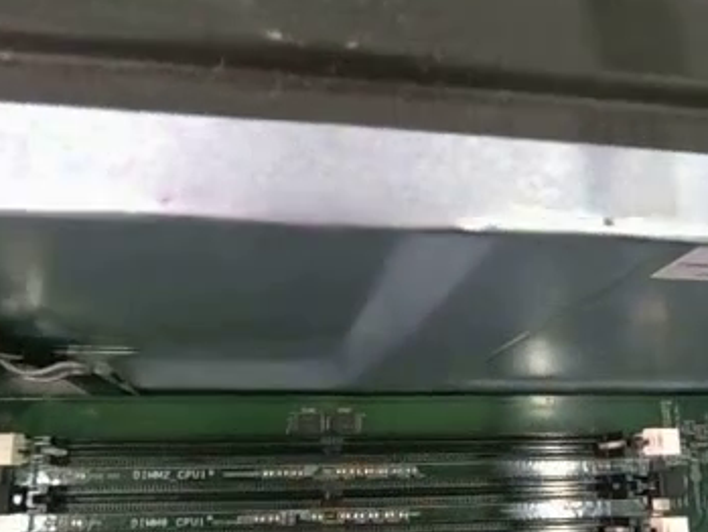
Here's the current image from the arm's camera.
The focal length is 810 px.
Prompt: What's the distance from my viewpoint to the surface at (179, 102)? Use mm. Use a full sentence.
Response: The z-distance from the camera to the surface at (179, 102) is 51 millimetres.

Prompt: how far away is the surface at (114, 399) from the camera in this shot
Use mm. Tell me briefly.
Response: The depth at the surface at (114, 399) is 187 millimetres.

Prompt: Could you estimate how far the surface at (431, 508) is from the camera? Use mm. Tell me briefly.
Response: The depth of the surface at (431, 508) is 190 millimetres.

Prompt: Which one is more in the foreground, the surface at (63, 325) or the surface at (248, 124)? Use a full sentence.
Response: Of the surface at (63, 325) and the surface at (248, 124), the lower depth value goes to the surface at (248, 124).

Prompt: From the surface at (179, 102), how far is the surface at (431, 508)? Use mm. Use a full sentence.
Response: The estimated distance from the surface at (431, 508) to the surface at (179, 102) is 158 millimetres.

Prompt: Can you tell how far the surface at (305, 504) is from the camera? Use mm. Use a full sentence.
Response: Along the camera's viewing axis, the surface at (305, 504) is 187 millimetres out.

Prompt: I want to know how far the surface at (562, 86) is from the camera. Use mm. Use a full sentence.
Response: From the lens, the surface at (562, 86) is about 54 millimetres away.

